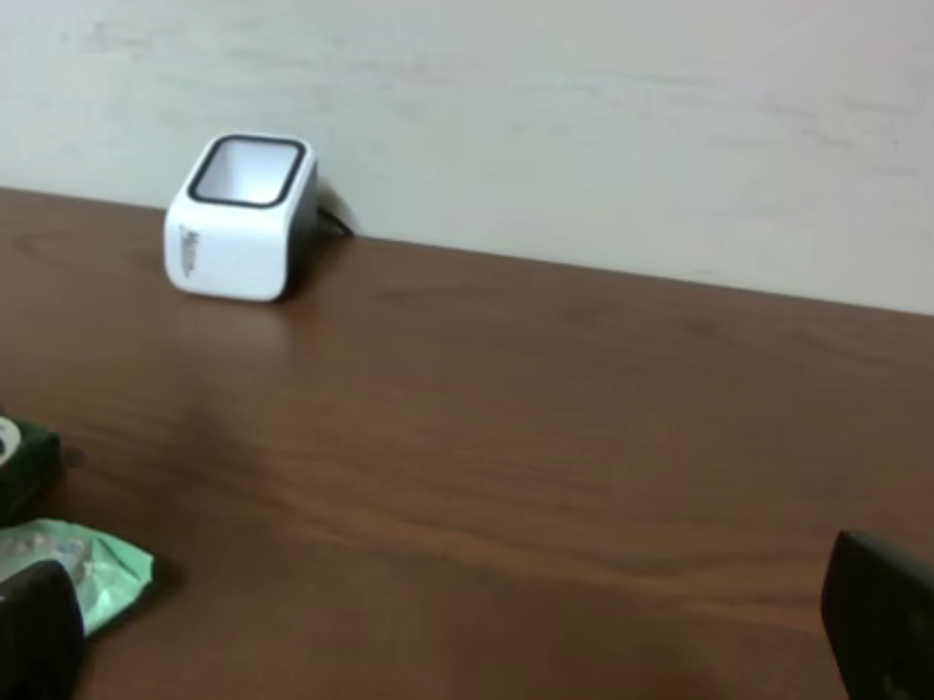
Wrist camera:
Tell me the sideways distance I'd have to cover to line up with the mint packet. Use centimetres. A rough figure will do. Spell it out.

Left by thirteen centimetres

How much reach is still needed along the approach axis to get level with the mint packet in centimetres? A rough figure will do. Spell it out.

Fifteen centimetres

